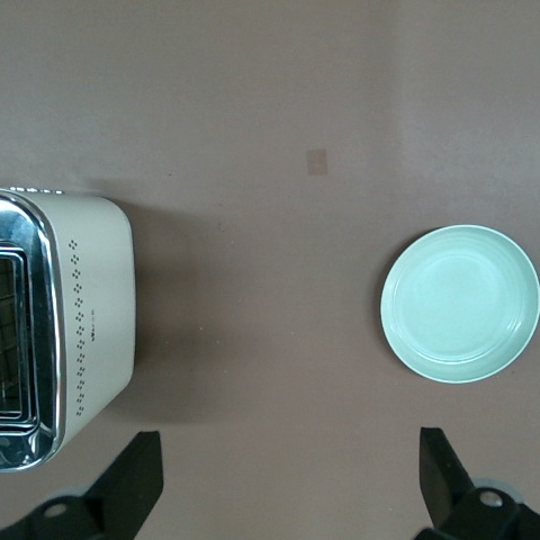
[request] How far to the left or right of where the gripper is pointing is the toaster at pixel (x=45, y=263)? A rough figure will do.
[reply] left: 8 inches
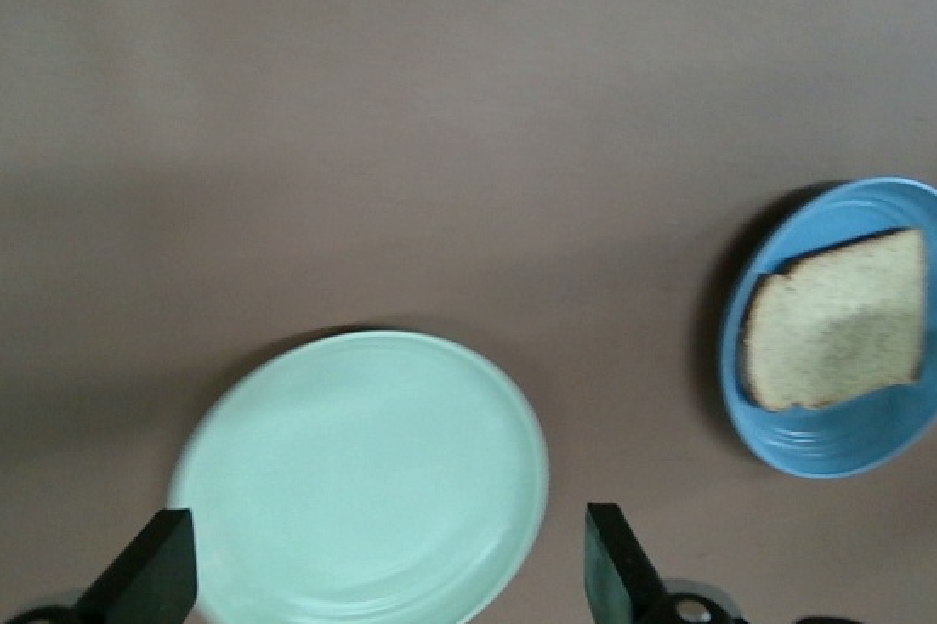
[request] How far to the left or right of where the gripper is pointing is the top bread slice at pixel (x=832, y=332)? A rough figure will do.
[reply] right: 10 inches
